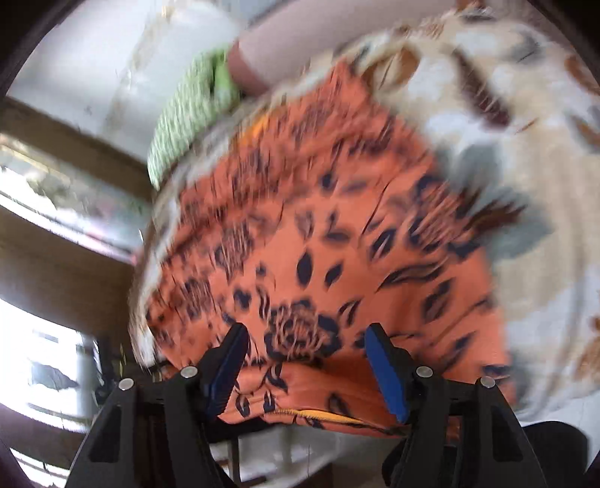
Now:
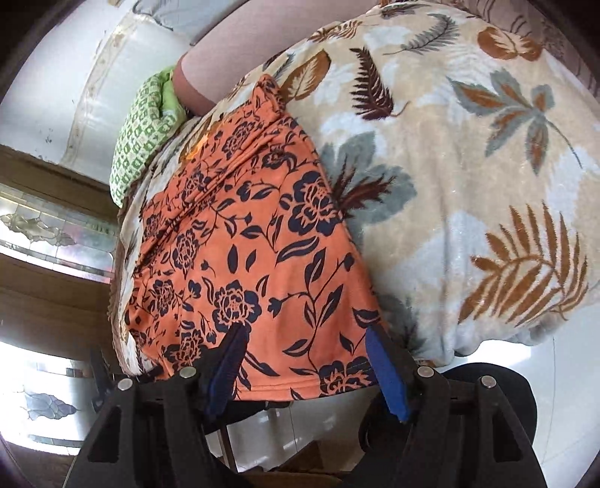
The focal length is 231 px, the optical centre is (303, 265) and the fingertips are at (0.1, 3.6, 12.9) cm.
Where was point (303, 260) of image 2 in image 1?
[420, 290]
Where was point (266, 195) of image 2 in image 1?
[358, 195]
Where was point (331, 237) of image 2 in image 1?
[464, 265]
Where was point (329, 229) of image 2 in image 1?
[462, 254]
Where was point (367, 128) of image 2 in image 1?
[486, 138]
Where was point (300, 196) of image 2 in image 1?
[417, 205]
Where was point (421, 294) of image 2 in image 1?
[543, 353]
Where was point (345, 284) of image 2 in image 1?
[481, 331]
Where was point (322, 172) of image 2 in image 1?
[441, 181]
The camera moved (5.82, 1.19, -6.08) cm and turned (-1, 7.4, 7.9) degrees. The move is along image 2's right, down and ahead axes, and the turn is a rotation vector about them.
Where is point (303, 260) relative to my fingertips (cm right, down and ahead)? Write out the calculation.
In image 1: (420, 290)
Lens distortion: too large to triangulate
Estimated depth: about 20.5 cm
Right of the camera = (x - centre x) * depth / focal length = (303 - 303) * 20.5 / 231 = 0.0 cm
Down from the camera = (y - centre y) * depth / focal length = (260 - 265) * 20.5 / 231 = -0.4 cm
From the fingertips = (right, down, depth) - fingertips = (0.0, -0.4, 20.5) - (0.1, 3.6, 12.9) = (-0.1, -4.0, 7.6) cm
If I closed now, would that point be between the fingertips? no
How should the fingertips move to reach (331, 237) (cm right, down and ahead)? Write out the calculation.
In image 1: (464, 265)
Lens distortion: too large to triangulate
Estimated depth: about 19.2 cm
Right of the camera = (x - centre x) * depth / focal length = (331 - 303) * 19.2 / 231 = 2.3 cm
Down from the camera = (y - centre y) * depth / focal length = (237 - 265) * 19.2 / 231 = -2.3 cm
From the fingertips = (right, down, depth) - fingertips = (2.3, -2.3, 19.2) - (0.1, 3.6, 12.9) = (2.2, -5.9, 6.3) cm
If I closed now, would that point be between the fingertips? no
